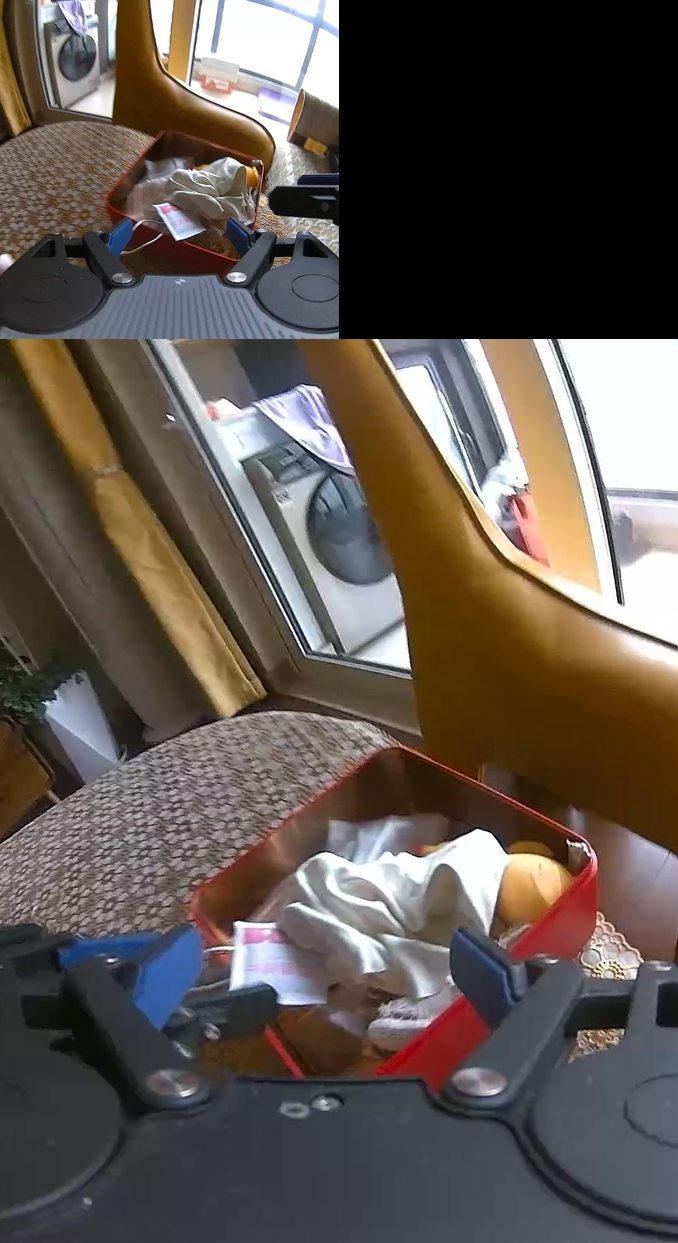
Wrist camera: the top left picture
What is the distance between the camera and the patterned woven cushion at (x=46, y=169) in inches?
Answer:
Around 12.9 inches
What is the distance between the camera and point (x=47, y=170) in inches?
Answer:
Around 12.8 inches
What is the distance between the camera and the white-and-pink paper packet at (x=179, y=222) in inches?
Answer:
Around 7.8 inches
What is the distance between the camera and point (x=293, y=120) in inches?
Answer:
Around 23.4 inches
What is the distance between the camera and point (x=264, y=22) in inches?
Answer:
Around 56.1 inches
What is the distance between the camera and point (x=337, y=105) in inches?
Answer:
Around 17.2 inches
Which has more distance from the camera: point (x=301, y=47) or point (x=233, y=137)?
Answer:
Point (x=301, y=47)
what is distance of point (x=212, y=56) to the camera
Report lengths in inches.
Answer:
Around 68.2 inches
